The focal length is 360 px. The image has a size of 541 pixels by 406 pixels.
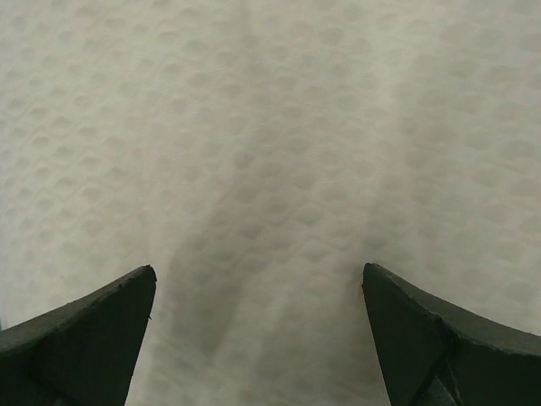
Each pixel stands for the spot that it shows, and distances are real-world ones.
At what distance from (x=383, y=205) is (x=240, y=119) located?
2.94 inches

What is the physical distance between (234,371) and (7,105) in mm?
172

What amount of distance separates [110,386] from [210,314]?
6.8cm

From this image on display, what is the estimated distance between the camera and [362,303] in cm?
15.5

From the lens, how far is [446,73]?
149 millimetres

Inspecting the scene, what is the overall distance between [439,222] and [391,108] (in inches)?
2.10

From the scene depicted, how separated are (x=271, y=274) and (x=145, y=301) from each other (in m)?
0.06

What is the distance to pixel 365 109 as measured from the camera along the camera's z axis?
15.4 cm

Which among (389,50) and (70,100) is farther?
(70,100)

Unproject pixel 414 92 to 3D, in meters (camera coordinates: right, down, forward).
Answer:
(0.062, -0.048, 0.151)

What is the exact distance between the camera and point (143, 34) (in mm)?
168

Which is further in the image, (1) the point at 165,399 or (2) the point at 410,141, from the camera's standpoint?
(1) the point at 165,399

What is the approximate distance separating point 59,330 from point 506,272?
0.515 feet

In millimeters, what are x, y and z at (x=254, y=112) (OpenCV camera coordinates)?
(-7, -41, 162)

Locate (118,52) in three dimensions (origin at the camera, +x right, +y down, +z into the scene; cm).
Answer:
(-7.2, -7.1, 17.0)

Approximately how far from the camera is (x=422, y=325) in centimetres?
8.8

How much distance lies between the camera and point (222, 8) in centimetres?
16.2

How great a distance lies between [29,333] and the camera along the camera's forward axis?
0.265ft

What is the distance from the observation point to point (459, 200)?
148 millimetres

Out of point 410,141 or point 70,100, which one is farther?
point 70,100

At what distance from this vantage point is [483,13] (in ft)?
0.48
